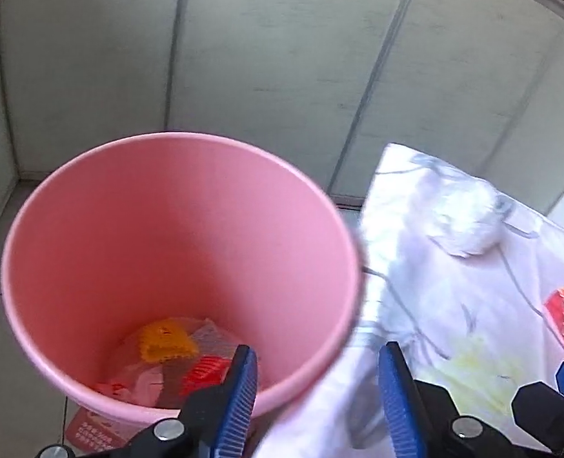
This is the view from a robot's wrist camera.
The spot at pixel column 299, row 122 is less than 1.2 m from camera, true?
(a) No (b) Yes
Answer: (b)
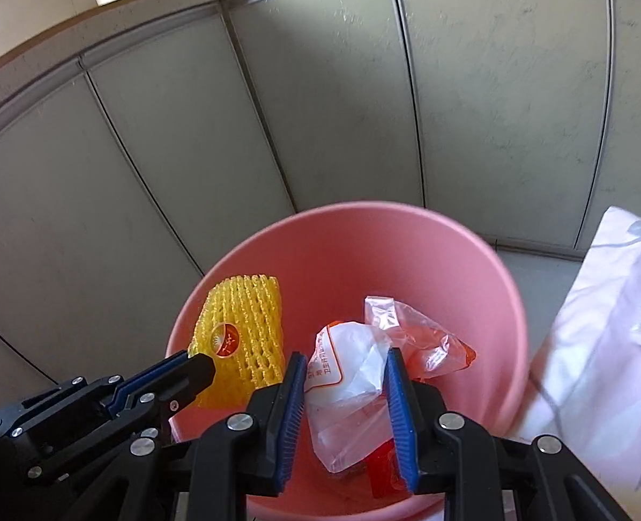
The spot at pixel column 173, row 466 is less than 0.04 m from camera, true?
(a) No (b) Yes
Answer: (a)
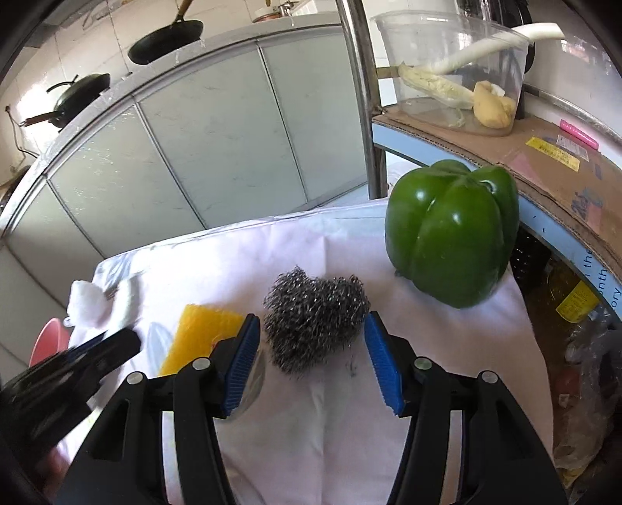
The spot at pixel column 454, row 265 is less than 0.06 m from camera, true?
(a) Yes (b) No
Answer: (b)
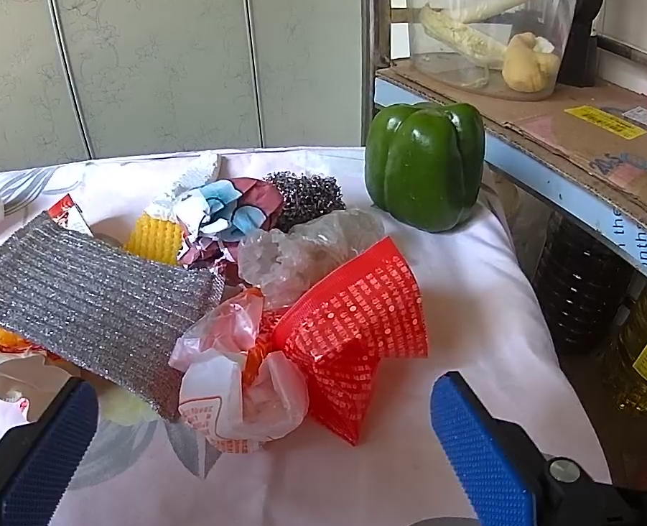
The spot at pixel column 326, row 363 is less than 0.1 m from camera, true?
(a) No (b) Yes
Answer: (a)
